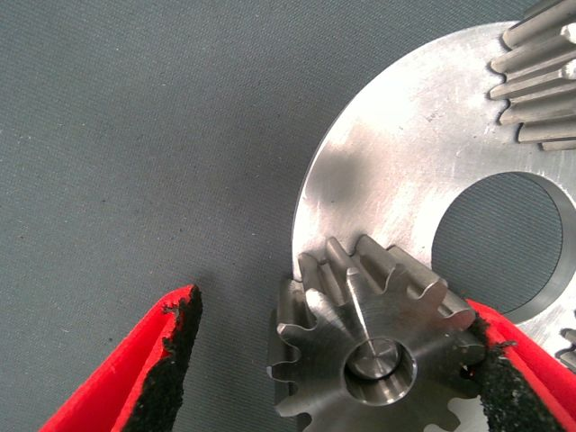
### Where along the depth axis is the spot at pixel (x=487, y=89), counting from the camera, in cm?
I'd estimate 10.0 centimetres.

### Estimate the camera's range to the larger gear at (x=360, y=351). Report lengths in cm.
It's roughly 8.1 centimetres from the lens.

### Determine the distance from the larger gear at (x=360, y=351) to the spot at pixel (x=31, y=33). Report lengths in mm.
121 millimetres or so.

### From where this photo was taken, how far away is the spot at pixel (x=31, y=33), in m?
Close to 0.096 metres.

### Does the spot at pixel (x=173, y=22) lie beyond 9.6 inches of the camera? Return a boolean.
false

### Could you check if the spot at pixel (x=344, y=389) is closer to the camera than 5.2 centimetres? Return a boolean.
false

